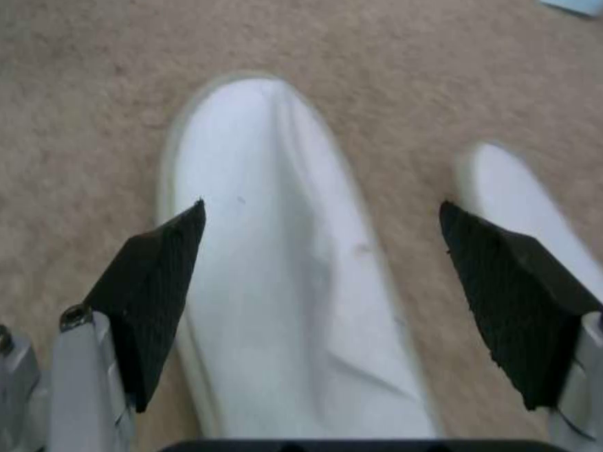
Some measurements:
Input: Range to pixel <1, 303>?
Output: 137mm
Input: Compute the norm of the vector from pixel <1, 303> to pixel <388, 186>.
Output: 207mm
Input: I'm trying to tell which is farther from the camera, pixel <388, 186> or pixel <135, 181>.
Output: pixel <388, 186>
Input: Guess how far pixel <136, 99> is from the lens.
Output: 202mm
Input: From where this photo was taken, how far away is pixel <96, 116>?
Output: 190mm
Input: How far off is pixel <79, 126> from whoever took this picture?
Output: 184mm
Input: Depth to pixel <169, 187>, please.
Output: 172mm
Input: Estimate the true distance between pixel <169, 187> and pixel <79, 126>.
Output: 65mm
